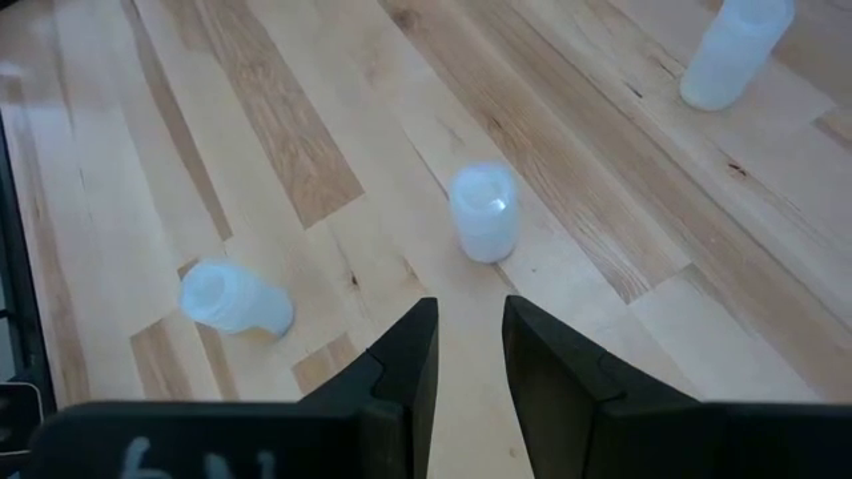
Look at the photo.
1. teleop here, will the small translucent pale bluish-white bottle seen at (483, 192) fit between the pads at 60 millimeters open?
Yes
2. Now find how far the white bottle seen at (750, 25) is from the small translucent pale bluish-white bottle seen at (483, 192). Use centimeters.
About 15.9 centimeters
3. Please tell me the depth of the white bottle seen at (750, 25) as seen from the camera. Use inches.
About 8.4 inches
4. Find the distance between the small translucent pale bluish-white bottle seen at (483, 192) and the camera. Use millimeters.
About 204 millimeters
